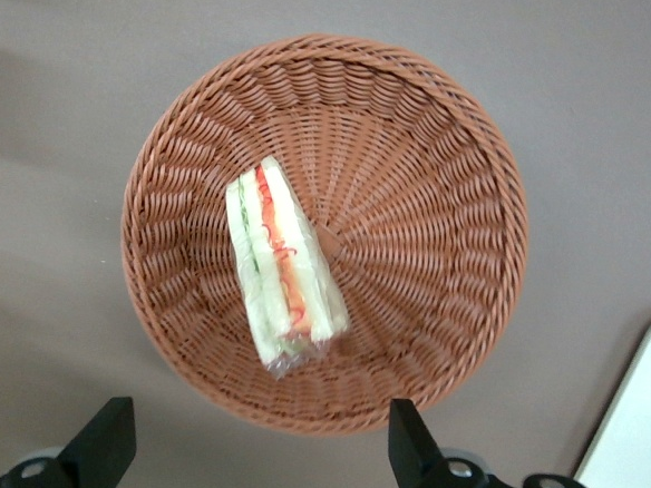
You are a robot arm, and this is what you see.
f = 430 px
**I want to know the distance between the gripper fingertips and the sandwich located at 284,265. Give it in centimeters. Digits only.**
12.0

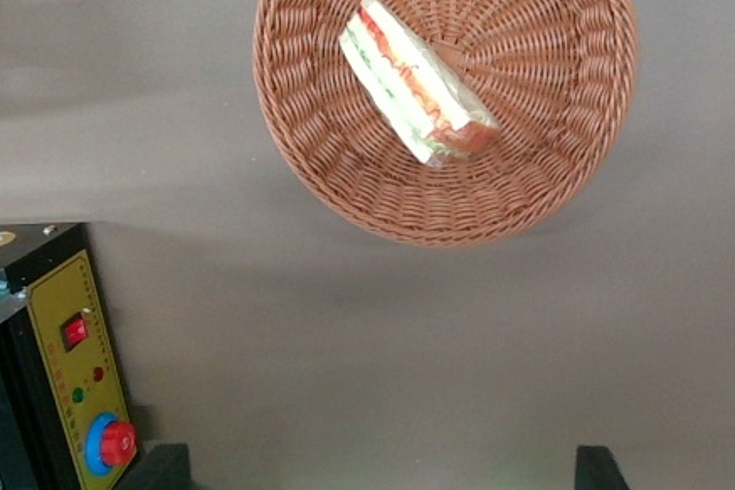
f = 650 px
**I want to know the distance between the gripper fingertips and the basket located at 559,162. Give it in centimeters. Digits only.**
41.5

